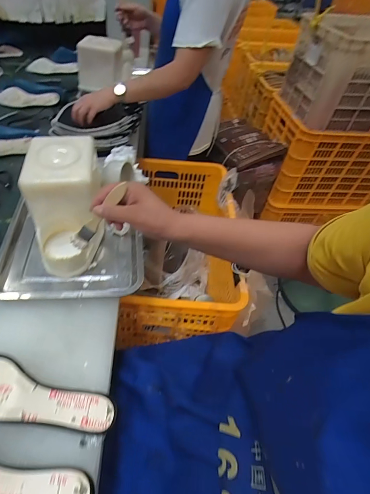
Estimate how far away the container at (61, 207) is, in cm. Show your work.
Endpoints: (56, 136), (66, 278)
Physical size ≈ 28.4 cm
Size in pixels = sqrt((66 - 56)^2 + (278 - 136)^2) = 142 px
Focal length ≈ 290 px
Depth = focal length * physical size / size in pixels = 290 * 28.4 / 142 = 58.0 cm
